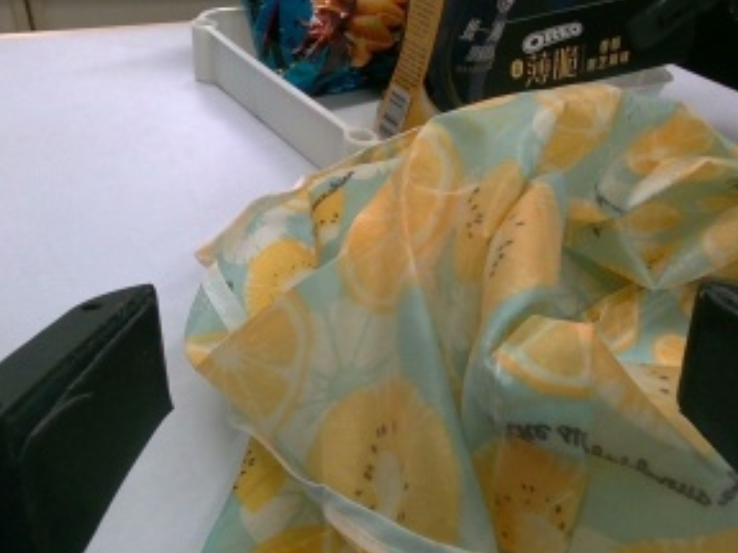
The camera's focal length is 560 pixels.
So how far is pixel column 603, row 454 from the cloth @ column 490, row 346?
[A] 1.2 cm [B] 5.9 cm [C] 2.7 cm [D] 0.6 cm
C
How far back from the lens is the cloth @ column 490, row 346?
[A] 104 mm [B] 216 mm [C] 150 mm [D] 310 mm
A
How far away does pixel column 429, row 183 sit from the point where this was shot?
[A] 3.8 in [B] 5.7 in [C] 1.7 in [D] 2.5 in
B
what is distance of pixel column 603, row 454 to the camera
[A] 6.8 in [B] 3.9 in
B
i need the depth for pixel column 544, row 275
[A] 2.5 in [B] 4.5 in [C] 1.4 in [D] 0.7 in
B
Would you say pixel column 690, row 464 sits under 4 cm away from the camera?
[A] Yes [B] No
B
